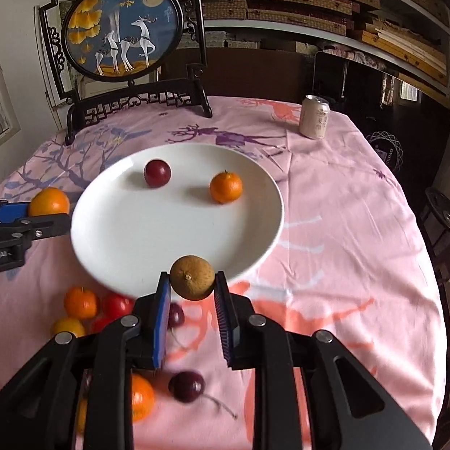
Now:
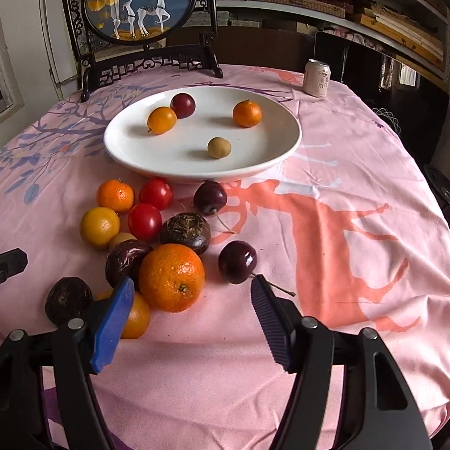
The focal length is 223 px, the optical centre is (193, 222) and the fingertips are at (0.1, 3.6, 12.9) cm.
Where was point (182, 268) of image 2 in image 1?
[130, 400]
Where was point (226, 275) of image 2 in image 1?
[175, 398]
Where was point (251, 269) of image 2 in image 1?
[199, 393]
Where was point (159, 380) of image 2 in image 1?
out of view
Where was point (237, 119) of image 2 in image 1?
[214, 195]
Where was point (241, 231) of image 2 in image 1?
[198, 347]
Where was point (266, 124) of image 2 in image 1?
[248, 198]
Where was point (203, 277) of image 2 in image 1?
[153, 400]
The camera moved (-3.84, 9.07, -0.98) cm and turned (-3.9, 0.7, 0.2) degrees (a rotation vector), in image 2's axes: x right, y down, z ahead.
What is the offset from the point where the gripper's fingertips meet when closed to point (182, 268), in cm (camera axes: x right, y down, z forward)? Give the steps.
Same point in image 1: (130, 400)
Lens distortion: too large to triangulate
Depth by eye ≈ 13.4 cm
Right of the camera = (x - centre x) · depth / focal length = (182 - 193) · 13.4 / 223 = -0.7 cm
Down from the camera = (y - centre y) · depth / focal length = (268 - 222) · 13.4 / 223 = 2.8 cm
From the fingertips = (right, down, depth) - fingertips = (-0.7, 2.8, 13.4) - (0.1, 3.6, 12.9) = (-0.8, -0.8, 0.5) cm
Between the fingers? maybe
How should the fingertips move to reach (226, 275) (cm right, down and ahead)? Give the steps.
Same point in image 1: (175, 398)
Lens distortion: too large to triangulate
Depth by eye ≈ 15.2 cm
Right of the camera = (x - centre x) · depth / focal length = (226 - 193) · 15.2 / 223 = 2.2 cm
Down from the camera = (y - centre y) · depth / focal length = (275 - 222) · 15.2 / 223 = 3.6 cm
From the fingertips = (right, down, depth) - fingertips = (2.2, 3.6, 15.2) - (0.1, 3.6, 12.9) = (2.1, 0.0, 2.3) cm
Between the fingers? no
